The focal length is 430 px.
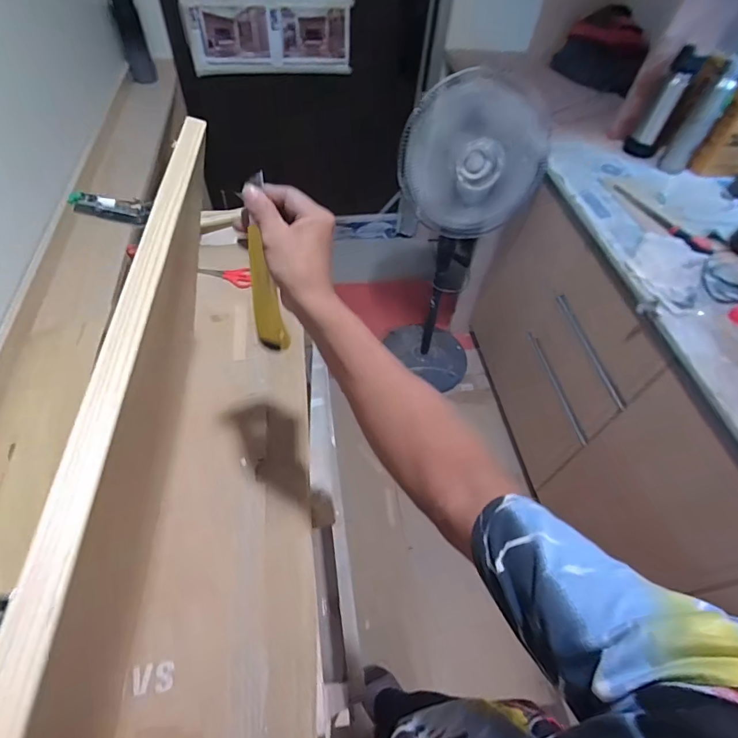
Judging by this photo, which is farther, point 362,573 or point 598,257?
point 362,573

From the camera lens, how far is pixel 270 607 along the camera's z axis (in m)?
0.533

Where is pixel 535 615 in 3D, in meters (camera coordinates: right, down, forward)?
(0.096, 0.142, 0.248)

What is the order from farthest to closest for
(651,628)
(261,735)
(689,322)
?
(689,322), (261,735), (651,628)

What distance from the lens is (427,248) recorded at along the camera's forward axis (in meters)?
1.768

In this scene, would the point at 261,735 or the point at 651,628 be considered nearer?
the point at 651,628

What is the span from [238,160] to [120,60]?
510 mm

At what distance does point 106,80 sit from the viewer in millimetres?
1315

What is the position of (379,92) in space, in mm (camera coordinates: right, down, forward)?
(40, -1101, 1710)

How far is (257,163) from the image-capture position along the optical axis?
1.813 meters

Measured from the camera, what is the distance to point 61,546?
0.208 meters

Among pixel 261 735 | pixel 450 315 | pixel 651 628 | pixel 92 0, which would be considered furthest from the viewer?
pixel 450 315

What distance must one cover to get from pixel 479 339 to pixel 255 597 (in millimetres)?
1515

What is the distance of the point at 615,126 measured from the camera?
1333 mm

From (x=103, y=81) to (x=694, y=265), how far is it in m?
1.694

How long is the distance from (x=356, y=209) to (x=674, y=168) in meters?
1.221

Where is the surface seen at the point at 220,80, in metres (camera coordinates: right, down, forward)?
(-0.559, -1.084, 1.613)

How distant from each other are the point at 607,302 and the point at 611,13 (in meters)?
1.050

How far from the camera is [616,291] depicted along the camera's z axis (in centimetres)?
102.2

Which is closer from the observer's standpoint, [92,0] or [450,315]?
[92,0]

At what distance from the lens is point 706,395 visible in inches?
31.37

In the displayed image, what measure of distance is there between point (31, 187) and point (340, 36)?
1156 millimetres

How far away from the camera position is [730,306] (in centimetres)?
90.3
